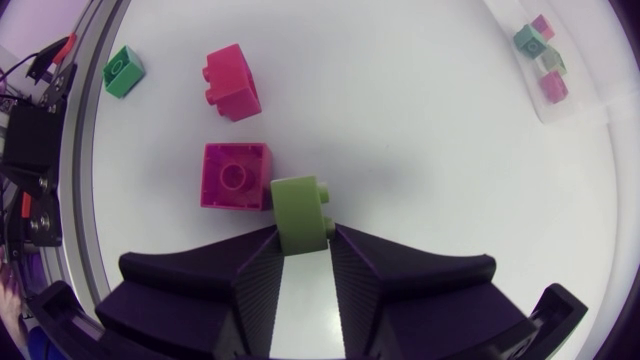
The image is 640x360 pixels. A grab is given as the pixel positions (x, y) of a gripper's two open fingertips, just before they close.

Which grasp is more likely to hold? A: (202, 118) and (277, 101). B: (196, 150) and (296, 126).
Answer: A

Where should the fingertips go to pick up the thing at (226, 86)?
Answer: [[200, 105], [272, 78]]

